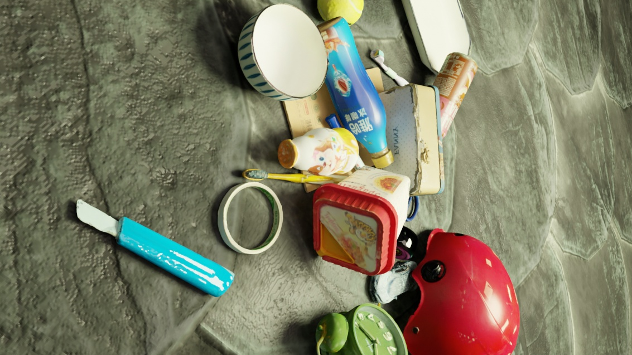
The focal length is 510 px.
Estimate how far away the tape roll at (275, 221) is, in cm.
61.4
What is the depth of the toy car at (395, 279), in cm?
78.5
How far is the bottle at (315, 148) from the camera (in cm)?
66.0
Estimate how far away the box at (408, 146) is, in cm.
77.9
